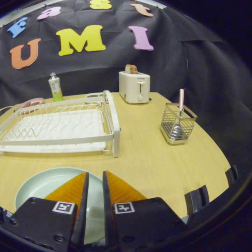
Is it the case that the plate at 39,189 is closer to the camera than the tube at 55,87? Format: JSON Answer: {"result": true}
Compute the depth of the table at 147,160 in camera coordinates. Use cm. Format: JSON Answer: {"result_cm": 27.0}
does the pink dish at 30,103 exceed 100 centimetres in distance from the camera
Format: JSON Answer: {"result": false}
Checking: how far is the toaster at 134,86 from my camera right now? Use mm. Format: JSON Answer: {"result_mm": 518}
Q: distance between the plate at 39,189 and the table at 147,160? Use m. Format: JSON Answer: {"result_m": 0.260}
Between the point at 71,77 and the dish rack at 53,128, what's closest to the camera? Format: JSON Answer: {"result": "dish rack at 53,128"}
